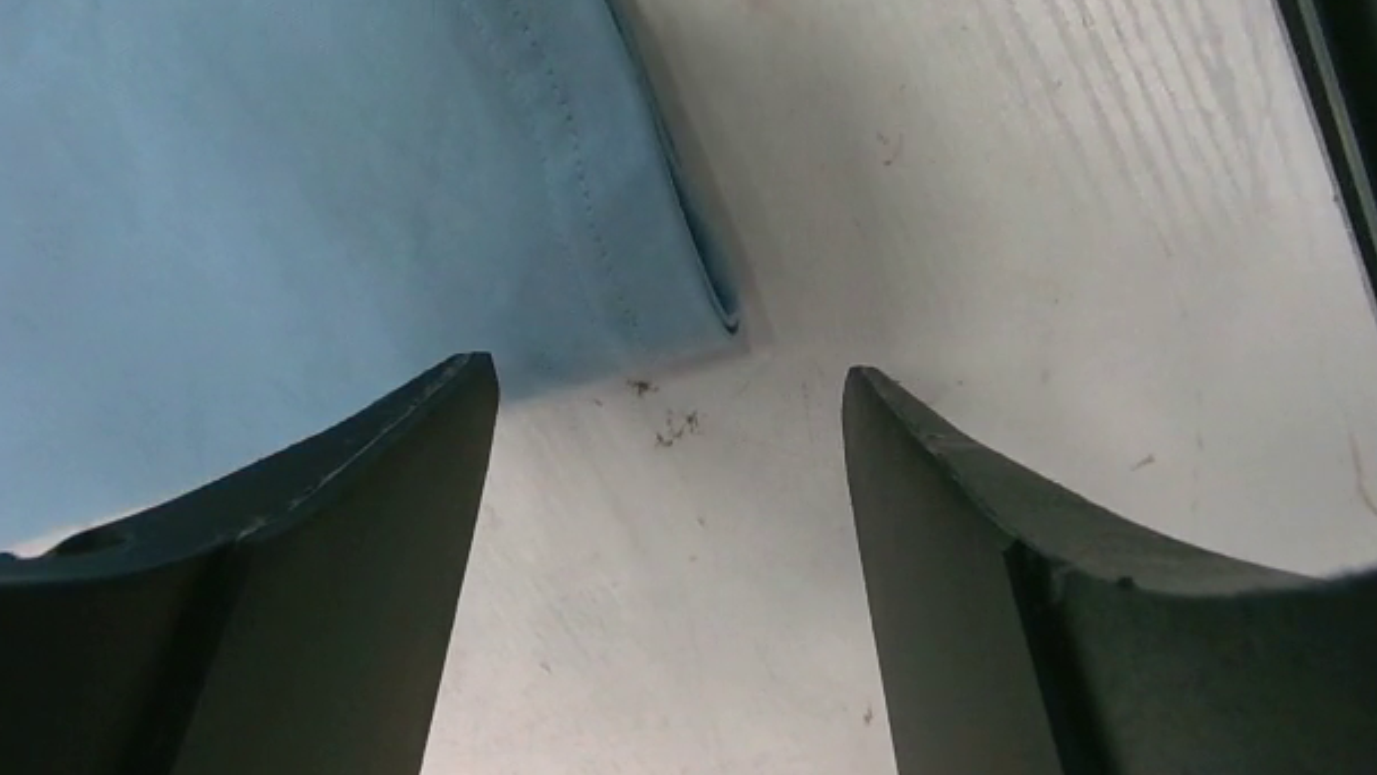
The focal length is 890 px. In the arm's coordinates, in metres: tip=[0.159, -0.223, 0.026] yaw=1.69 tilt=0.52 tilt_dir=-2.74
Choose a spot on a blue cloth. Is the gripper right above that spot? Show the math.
Blue cloth: at (320, 137)
Spot straight below the gripper: (683, 342)
Error right in the image ≈ -0.066 m
Error up in the image ≈ 0.035 m
Image right, in the arm's axes = (cos(yaw), sin(yaw)) = (cos(1.69), sin(1.69)) = (-0.119, 0.993)
Image up, in the arm's axes = (-sin(yaw), cos(yaw)) = (-0.993, -0.119)
Move = error right × image right + error up × image up = -0.066 × (-0.119, 0.993) + 0.035 × (-0.993, -0.119) = (-0.027, -0.070) m
Goal = tip + move = (0.159, -0.223) + (-0.027, -0.070) = (0.132, -0.293) m
Distance to move = √((-0.027)² + (-0.070)²) = 0.075 m
Lined up (within 0.02 m)? 0.075 ≥ 0.02, so no
